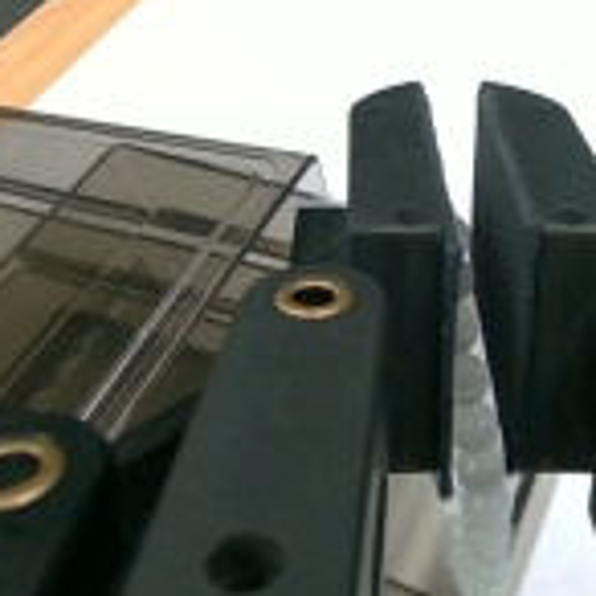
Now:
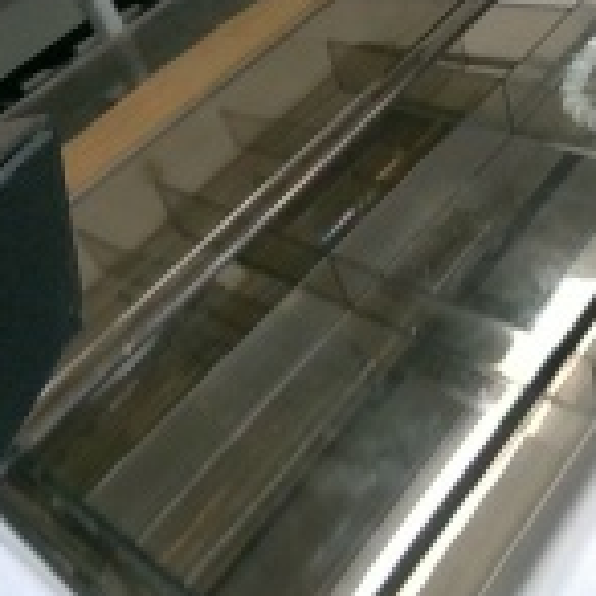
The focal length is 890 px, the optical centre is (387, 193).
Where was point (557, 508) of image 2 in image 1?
out of view
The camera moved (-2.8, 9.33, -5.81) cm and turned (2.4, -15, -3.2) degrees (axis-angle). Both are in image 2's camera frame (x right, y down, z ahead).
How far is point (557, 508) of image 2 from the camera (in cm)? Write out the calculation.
Match in image 1: out of view, so can't triangulate
Estimated depth ~ 23.4 cm
